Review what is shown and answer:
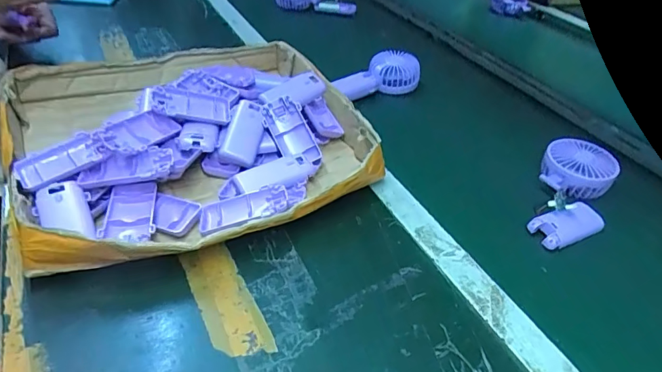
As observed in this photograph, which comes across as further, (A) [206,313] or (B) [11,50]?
(B) [11,50]

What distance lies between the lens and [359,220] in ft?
1.741

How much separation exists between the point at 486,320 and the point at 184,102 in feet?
1.428

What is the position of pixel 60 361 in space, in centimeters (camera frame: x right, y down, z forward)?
(-22.3, 14.4, 37.2)

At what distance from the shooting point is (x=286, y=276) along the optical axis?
461 mm

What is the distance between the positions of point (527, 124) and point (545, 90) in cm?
8.3

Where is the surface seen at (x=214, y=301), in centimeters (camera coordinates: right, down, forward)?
(-11.1, 11.0, 43.3)

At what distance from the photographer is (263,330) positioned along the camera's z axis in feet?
1.348

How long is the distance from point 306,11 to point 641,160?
2.719ft

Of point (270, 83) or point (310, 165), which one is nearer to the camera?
point (310, 165)

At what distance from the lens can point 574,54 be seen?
1409 mm

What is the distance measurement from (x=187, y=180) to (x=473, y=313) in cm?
36.4

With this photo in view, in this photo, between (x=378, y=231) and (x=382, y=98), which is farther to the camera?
(x=382, y=98)

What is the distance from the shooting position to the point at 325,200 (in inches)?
19.71

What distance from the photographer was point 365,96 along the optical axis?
79.0 centimetres

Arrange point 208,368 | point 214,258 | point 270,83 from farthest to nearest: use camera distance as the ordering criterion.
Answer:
point 270,83, point 214,258, point 208,368

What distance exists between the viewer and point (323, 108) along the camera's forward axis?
25.87 inches

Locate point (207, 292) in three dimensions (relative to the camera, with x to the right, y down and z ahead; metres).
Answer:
(-0.120, 0.104, 0.442)

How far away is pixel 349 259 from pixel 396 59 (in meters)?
0.451

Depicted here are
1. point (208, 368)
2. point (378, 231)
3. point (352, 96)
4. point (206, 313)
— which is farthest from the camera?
point (352, 96)

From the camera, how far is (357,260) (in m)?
0.483

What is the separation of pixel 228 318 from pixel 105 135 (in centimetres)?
24.6

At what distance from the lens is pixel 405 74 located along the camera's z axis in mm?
791
